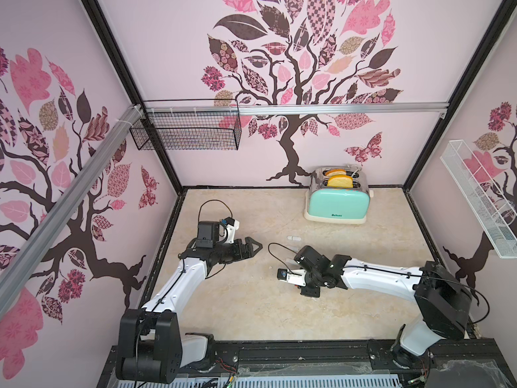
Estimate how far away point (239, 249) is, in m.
0.75
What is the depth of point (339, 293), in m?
0.89
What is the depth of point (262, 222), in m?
1.10
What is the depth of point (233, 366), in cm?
74.3
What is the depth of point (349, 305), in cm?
86.1
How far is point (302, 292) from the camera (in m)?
0.75
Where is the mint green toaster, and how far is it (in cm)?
(335, 196), 98.3 cm
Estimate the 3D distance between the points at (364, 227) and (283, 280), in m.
0.50
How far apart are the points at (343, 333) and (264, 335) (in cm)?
26.5
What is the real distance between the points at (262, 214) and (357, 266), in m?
0.62
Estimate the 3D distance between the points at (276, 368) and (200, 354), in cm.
25.1
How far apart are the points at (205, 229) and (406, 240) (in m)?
0.83
